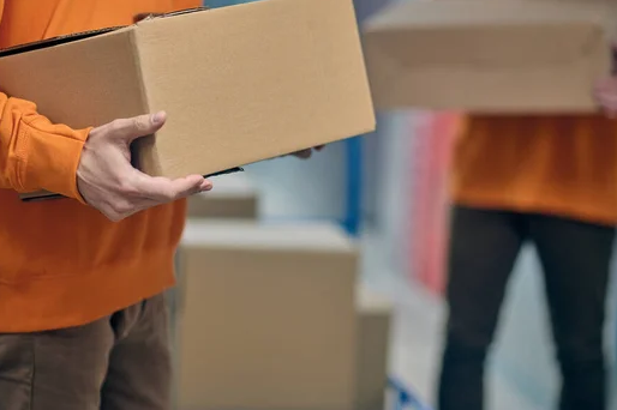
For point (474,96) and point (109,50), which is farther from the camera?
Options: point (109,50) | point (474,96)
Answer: point (474,96)
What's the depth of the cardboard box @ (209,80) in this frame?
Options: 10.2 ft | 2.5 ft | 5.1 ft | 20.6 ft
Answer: 5.1 ft
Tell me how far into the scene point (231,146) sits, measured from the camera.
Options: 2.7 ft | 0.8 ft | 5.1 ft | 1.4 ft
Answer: 5.1 ft
